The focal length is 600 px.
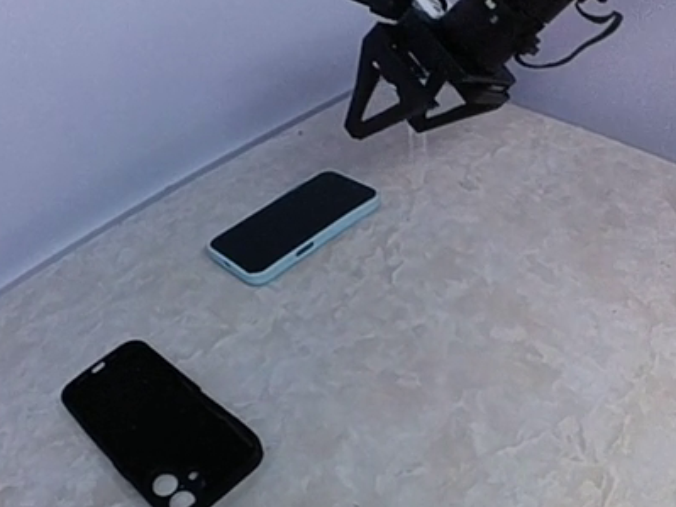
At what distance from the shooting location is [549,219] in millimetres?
496

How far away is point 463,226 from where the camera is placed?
50.2cm

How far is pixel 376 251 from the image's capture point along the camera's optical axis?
1.596 feet

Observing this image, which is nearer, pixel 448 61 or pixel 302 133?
pixel 448 61

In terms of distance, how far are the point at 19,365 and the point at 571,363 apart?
0.415 meters

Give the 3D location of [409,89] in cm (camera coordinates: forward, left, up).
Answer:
(40.7, -5.1, 11.5)

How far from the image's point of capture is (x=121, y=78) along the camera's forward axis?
0.552m

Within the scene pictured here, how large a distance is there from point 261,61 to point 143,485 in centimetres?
49.9

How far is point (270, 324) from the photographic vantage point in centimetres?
43.3

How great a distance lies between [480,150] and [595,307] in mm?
240

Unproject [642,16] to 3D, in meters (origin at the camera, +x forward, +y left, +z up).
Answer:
(0.567, -0.337, 0.261)

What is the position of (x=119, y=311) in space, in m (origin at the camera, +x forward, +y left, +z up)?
(0.466, 0.179, -0.046)

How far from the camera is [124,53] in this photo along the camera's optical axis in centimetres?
54.4

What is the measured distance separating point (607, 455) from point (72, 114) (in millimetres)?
530

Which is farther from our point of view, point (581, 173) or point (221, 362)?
point (581, 173)

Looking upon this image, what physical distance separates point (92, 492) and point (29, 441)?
74 millimetres

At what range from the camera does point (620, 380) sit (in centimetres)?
35.6

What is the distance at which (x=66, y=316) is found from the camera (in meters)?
0.466

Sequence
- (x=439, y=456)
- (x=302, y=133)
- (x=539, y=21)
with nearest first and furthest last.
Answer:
(x=439, y=456), (x=539, y=21), (x=302, y=133)

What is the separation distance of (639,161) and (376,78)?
31.2 centimetres

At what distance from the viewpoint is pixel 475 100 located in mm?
424

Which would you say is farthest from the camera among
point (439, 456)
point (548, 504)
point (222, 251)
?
point (222, 251)
